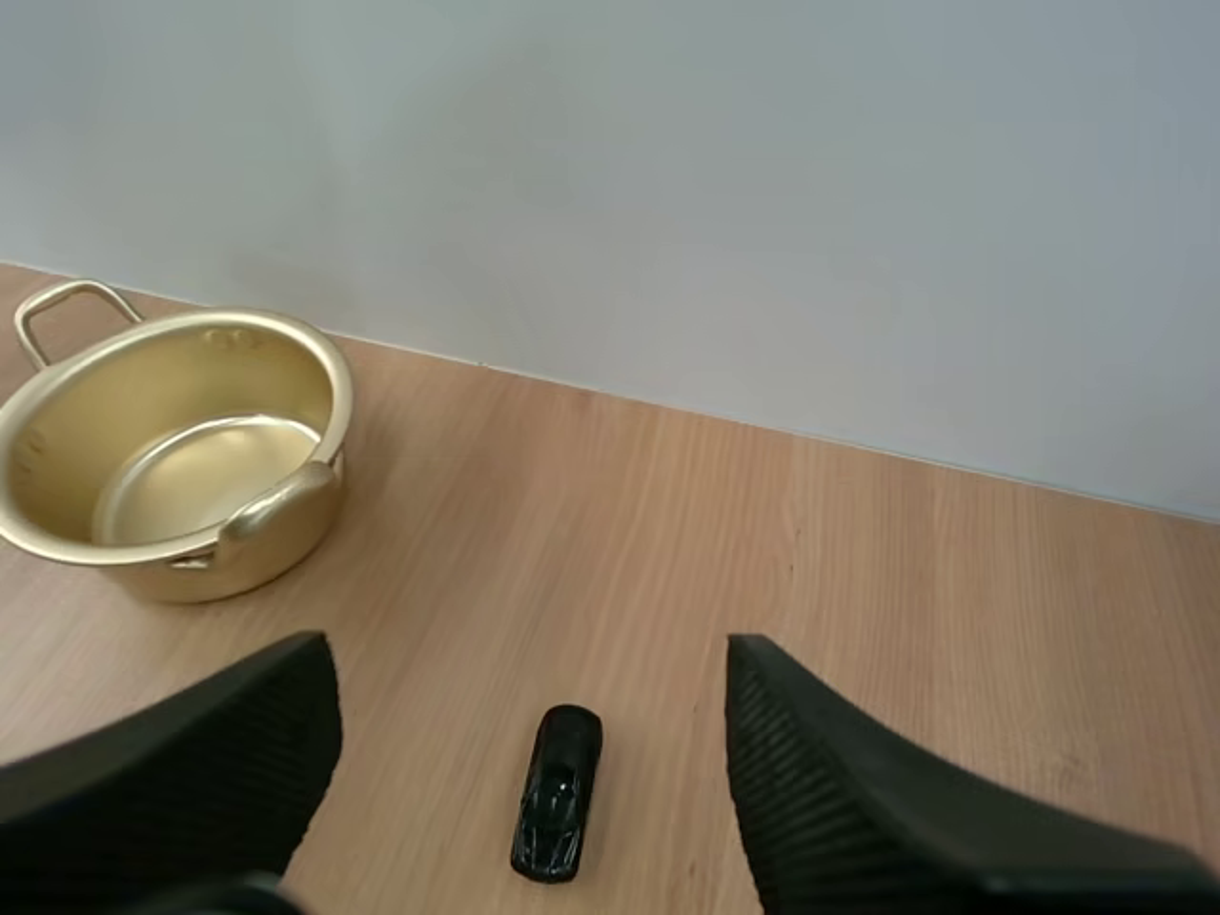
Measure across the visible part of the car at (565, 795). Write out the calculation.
Physical span ≈ 2.7 cm
Edges: (525, 787), (590, 800)
Apparent span = sqrt((590 - 525)^2 + (800 - 787)^2) = 66 px
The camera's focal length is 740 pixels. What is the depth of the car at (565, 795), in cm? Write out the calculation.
Distance = focal length * physical span / apparent span = 740 * 2.7 / 66 = 30.3 cm
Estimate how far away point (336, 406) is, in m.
0.351
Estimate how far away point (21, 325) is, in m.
0.489
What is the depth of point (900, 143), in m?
0.310
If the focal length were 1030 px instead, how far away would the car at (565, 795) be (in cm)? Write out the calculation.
Distance = focal length * physical span / apparent span = 1030 * 2.7 / 66 = 42.1 cm
